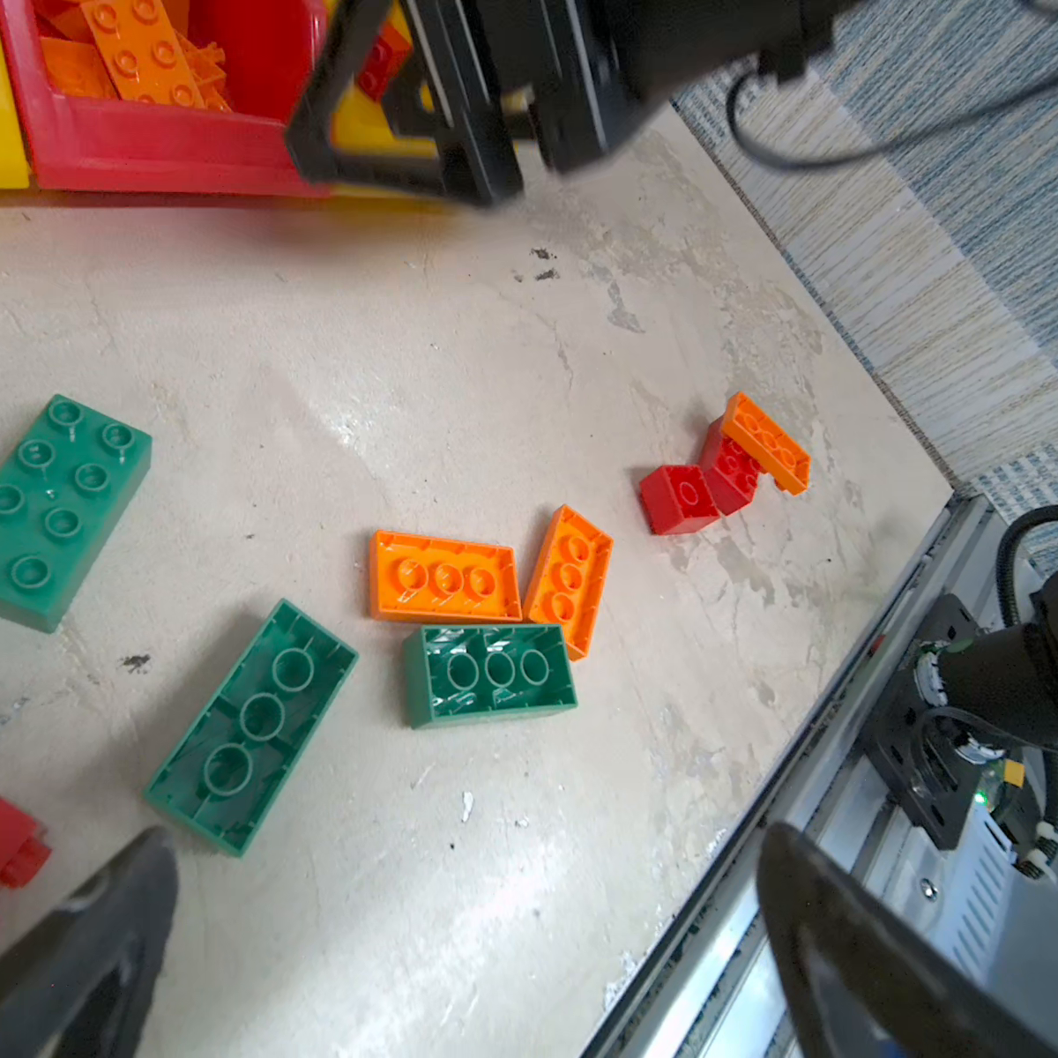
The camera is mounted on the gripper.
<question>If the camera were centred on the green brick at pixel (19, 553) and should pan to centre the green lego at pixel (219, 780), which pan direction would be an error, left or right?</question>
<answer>left</answer>
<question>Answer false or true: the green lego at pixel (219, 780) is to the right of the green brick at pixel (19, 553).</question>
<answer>true</answer>
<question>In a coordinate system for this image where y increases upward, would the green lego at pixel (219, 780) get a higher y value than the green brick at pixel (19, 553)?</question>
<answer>no</answer>
